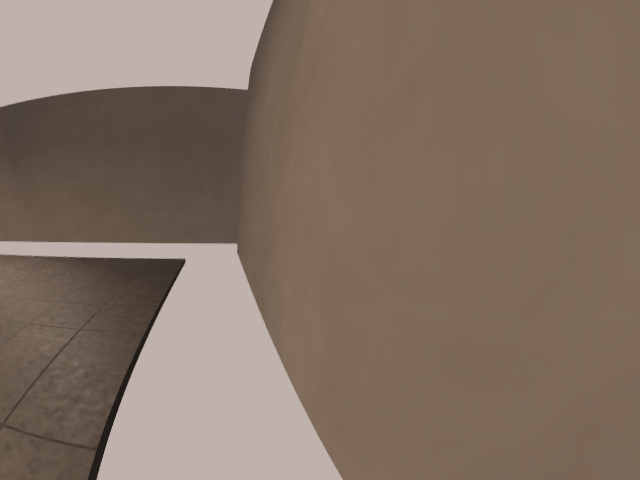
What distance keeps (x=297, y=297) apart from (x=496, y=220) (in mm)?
798

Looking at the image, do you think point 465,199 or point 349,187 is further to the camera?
point 349,187

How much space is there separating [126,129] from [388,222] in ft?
18.03

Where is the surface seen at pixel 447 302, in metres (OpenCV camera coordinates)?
(0.165, 0.081, 0.326)

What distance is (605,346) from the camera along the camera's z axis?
130mm

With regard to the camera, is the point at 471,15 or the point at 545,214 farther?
the point at 471,15

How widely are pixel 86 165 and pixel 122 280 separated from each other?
3450mm

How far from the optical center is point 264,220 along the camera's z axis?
166.0 cm

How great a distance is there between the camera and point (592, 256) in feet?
0.50

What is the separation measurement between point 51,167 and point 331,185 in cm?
607.8

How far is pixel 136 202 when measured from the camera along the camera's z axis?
4.25 meters

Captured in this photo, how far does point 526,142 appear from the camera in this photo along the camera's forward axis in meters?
0.21

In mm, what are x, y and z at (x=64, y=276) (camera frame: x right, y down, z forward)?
(-2637, 377, 1970)

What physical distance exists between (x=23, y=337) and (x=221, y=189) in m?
4.23

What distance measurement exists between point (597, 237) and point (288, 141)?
1.13m

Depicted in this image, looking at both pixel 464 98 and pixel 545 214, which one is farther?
pixel 464 98

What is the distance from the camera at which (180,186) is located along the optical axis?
14.831ft

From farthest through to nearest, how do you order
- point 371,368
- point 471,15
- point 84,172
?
point 84,172, point 371,368, point 471,15

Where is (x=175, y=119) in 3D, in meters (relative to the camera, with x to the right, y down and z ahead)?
(-2.672, -2.228, 4.294)

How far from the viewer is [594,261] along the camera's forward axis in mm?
151

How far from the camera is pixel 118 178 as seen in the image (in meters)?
4.06

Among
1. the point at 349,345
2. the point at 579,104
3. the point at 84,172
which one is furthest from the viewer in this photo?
the point at 84,172

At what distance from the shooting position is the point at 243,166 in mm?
3386
